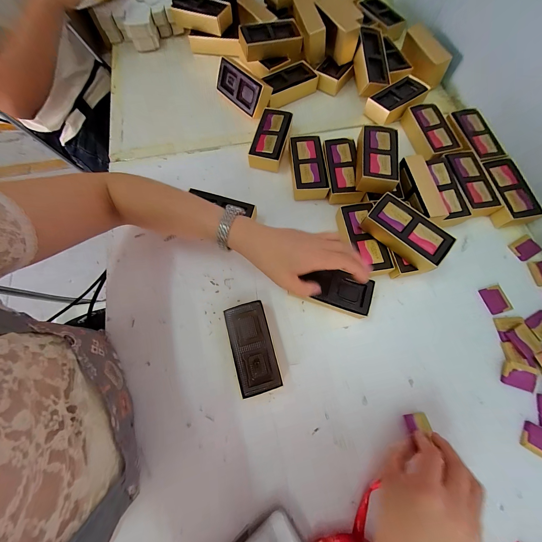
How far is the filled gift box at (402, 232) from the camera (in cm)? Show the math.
Opposite edges: (372, 207), (442, 260)
True size ~ 12.7 cm
Apparent size = sqrt((442 - 372)**2 + (260 - 207)**2) = 88 px
Focal length ~ 230 px
Depth = focal length * true size / apparent size = 230 * 12.7 / 88 = 33.2 cm
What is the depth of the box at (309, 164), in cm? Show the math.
Opposite edges: (306, 135), (312, 200)
True size ~ 11.3 cm
Apparent size = sqrt((312 - 306)**2 + (200 - 135)**2) = 65 px
Depth = focal length * true size / apparent size = 230 * 11.3 / 65 = 40.0 cm
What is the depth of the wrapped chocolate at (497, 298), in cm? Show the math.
Opposite edges: (487, 286), (503, 313)
True size ~ 4.6 cm
Apparent size = sqrt((503 - 487)**2 + (313 - 286)**2) = 31 px
Depth = focal length * true size / apparent size = 230 * 4.6 / 31 = 34.1 cm
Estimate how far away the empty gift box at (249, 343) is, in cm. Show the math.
Opposite edges: (241, 304), (263, 393)
True size ~ 12.4 cm
Apparent size = sqrt((263 - 241)**2 + (393 - 304)**2) = 92 px
Depth = focal length * true size / apparent size = 230 * 12.4 / 92 = 31.0 cm
